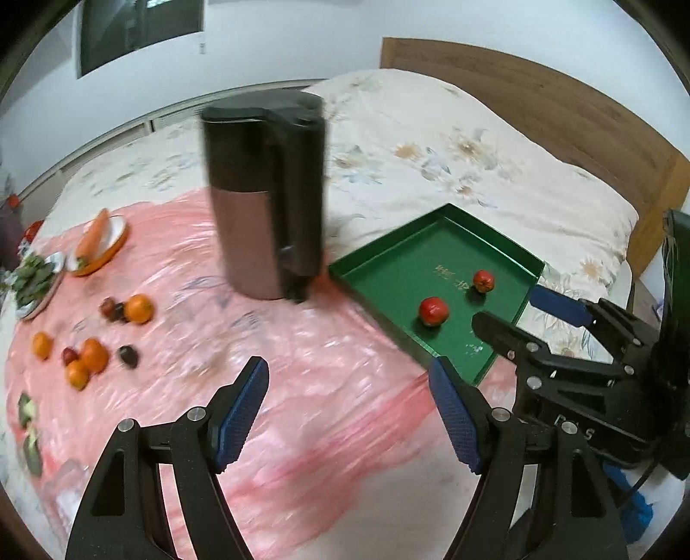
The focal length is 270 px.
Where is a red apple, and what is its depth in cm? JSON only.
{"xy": [432, 312], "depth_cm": 28.6}
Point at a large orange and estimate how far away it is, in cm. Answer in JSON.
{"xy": [140, 308], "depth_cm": 26.6}
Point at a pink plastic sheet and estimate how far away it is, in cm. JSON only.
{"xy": [348, 403], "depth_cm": 22.8}
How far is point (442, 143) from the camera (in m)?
0.637
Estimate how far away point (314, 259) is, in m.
0.236
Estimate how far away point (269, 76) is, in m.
1.388
